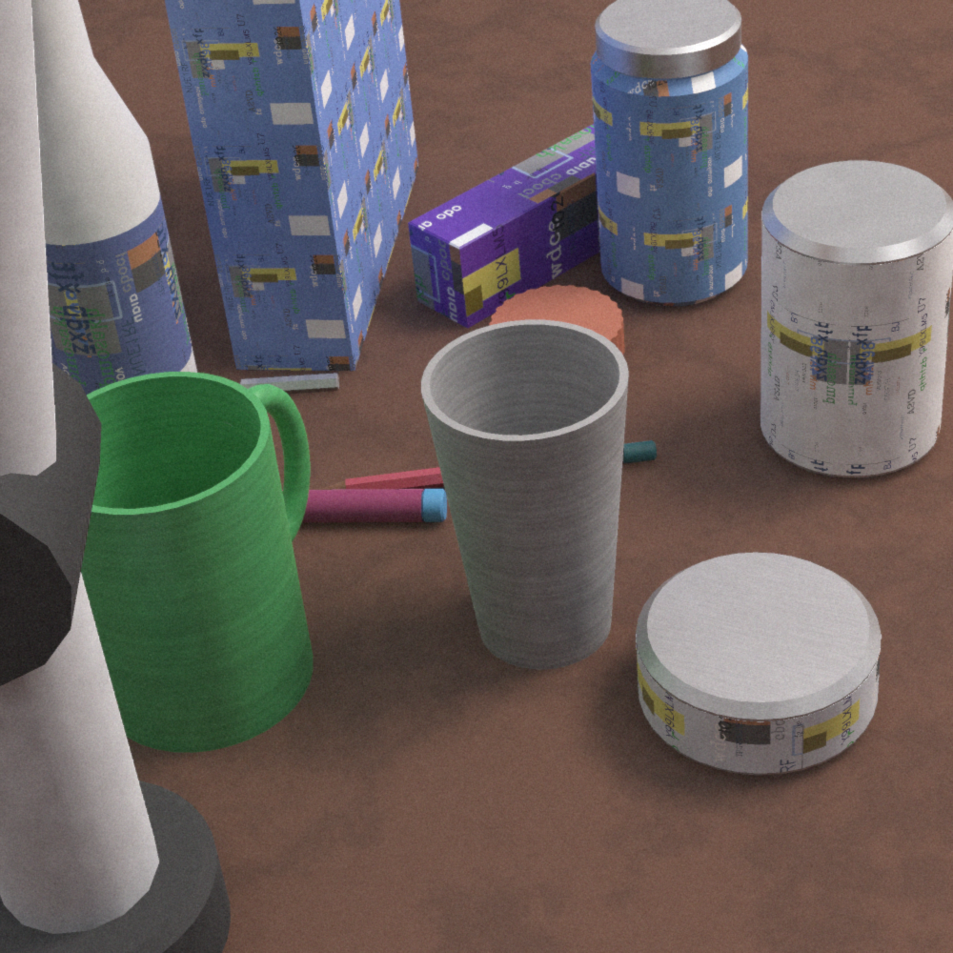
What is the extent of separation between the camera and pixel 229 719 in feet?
2.299

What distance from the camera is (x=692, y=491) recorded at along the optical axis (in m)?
0.801

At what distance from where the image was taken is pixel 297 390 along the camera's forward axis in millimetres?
876

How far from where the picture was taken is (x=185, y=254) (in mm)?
982

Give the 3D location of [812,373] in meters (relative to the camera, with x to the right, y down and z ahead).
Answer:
(0.132, -0.041, 0.768)

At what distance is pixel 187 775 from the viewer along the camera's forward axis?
699 mm

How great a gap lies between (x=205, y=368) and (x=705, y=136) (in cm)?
25.0

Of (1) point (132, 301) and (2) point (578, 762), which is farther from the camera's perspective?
(1) point (132, 301)

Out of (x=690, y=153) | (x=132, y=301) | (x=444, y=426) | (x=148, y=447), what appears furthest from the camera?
(x=690, y=153)

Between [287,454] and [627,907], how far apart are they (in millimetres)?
222

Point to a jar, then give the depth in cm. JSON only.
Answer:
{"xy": [671, 148], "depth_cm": 85.0}

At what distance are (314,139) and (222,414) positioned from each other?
164 millimetres

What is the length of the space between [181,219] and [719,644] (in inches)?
17.69

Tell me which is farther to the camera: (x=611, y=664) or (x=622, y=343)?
(x=622, y=343)

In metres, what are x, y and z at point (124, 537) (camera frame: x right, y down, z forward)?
(-0.116, 0.020, 0.646)

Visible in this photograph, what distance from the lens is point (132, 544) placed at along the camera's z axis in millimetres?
647

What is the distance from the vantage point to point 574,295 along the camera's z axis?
890 mm

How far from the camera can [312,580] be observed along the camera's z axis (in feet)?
2.548
